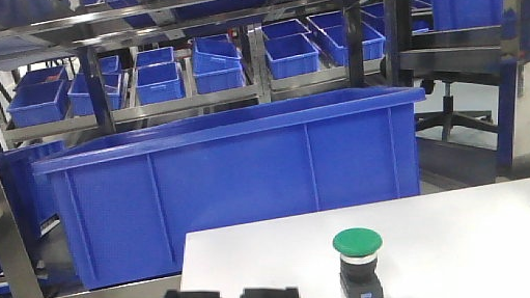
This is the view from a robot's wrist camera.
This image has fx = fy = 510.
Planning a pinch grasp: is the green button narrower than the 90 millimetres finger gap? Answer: yes
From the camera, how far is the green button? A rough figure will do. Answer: 398 millimetres
